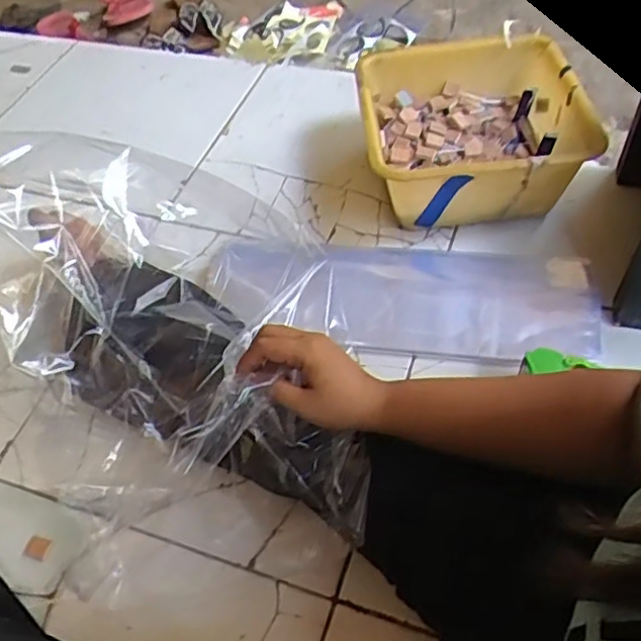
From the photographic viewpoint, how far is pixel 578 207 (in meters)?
0.862

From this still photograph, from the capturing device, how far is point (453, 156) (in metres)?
0.894

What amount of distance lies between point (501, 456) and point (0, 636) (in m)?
0.451

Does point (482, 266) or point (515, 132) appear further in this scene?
point (515, 132)

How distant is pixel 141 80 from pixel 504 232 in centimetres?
76.4

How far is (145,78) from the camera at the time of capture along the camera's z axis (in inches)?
48.02

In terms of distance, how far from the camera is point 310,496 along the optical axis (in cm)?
56.4

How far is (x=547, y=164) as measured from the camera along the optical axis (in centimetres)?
75.7

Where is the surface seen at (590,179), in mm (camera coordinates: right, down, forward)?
(369, -192, 891)

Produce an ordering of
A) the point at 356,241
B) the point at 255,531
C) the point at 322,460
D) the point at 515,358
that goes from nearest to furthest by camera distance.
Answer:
the point at 322,460
the point at 255,531
the point at 515,358
the point at 356,241

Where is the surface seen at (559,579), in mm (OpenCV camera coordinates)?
(116, 125, 316)

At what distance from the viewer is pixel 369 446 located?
53.4 cm

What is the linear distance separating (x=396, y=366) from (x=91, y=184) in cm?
39.5

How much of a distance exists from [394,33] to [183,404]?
108.5cm

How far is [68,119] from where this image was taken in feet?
4.161

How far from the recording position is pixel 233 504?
2.174 feet

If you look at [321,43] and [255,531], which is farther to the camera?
[321,43]

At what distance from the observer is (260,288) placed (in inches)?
32.45

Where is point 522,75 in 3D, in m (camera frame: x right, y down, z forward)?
(0.287, -0.348, 0.929)

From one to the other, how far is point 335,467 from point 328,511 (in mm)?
41

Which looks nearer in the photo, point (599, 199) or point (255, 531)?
point (255, 531)

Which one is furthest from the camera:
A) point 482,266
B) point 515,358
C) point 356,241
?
point 356,241

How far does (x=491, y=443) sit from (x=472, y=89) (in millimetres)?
661
